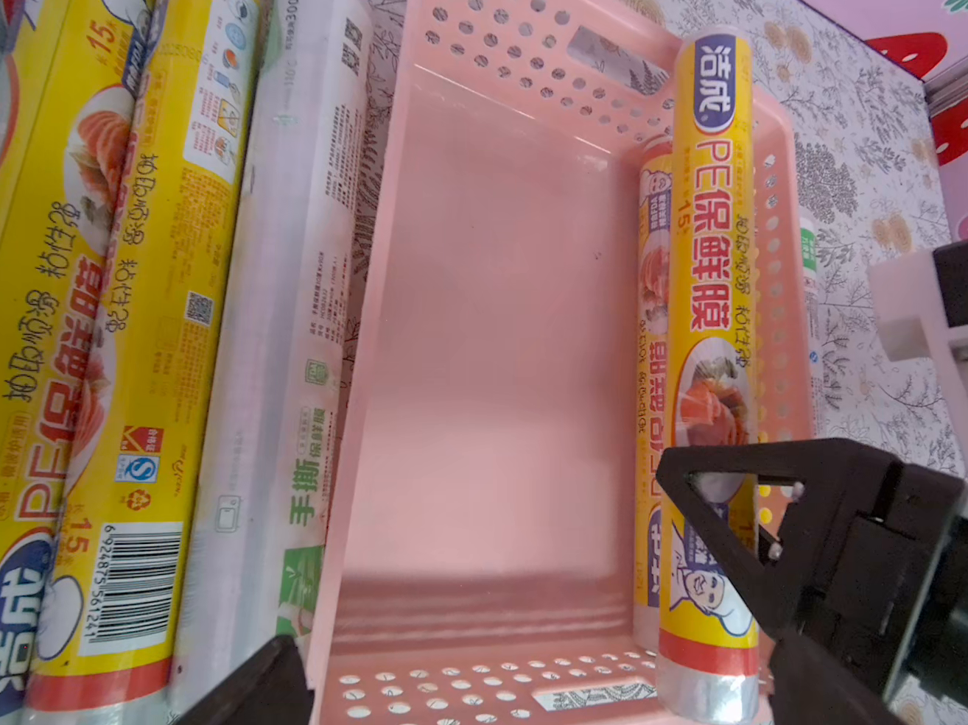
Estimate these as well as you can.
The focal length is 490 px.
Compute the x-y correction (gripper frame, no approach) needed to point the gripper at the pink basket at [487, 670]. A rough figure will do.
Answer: 28 millimeters to the left and 131 millimeters down, then it's aligned.
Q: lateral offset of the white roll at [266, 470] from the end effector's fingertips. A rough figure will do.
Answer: It comes to 106 millimeters to the left.
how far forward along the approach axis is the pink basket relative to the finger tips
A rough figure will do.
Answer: 83 millimeters ahead.
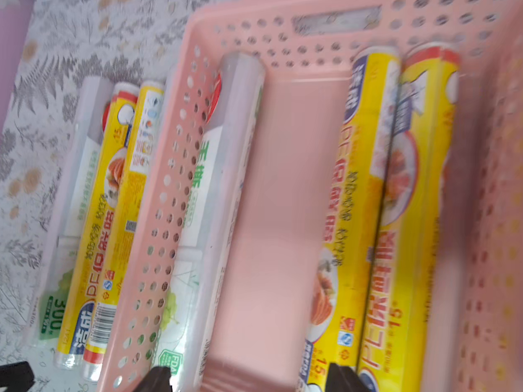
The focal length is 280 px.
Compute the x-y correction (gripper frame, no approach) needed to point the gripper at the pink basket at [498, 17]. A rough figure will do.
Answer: 170 millimeters to the right and 120 millimeters up, then it's aligned.
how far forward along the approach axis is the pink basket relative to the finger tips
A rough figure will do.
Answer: 168 millimeters ahead.
